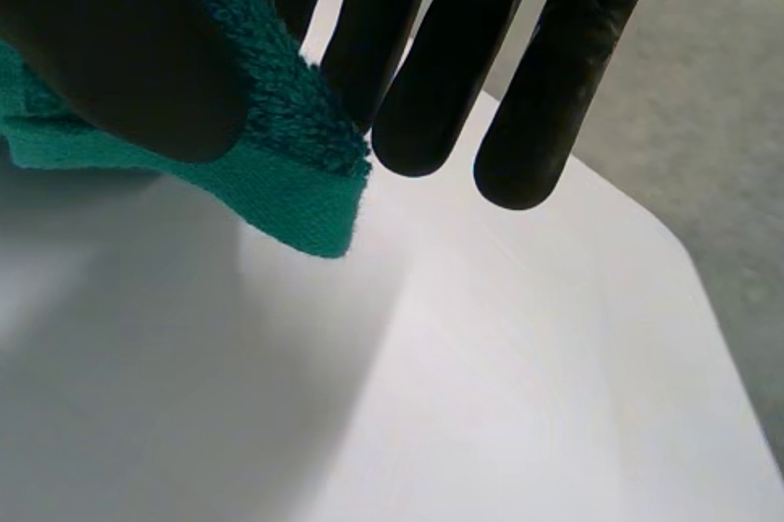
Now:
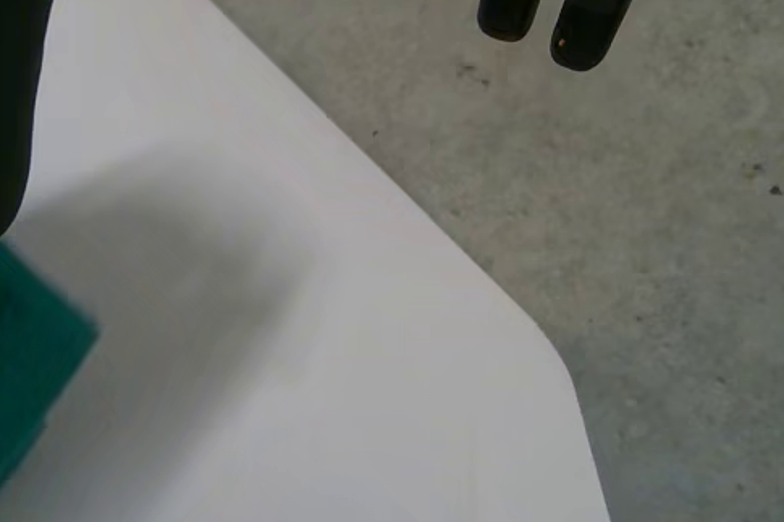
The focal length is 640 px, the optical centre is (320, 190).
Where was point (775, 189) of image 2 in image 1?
out of view
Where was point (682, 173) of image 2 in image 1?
[768, 60]
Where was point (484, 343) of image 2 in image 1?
[603, 221]
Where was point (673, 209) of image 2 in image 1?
[763, 93]
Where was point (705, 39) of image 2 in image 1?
out of view
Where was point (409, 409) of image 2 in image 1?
[550, 256]
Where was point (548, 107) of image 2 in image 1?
[636, 23]
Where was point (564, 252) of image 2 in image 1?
[668, 146]
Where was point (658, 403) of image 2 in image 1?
[774, 268]
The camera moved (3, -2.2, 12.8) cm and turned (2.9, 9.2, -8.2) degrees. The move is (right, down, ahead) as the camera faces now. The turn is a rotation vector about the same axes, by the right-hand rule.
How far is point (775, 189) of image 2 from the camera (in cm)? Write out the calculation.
Same point in image 1: out of view, so can't triangulate
Depth: about 48.4 cm
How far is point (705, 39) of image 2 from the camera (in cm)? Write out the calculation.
Same point in image 1: out of view, so can't triangulate
Depth: about 46.3 cm
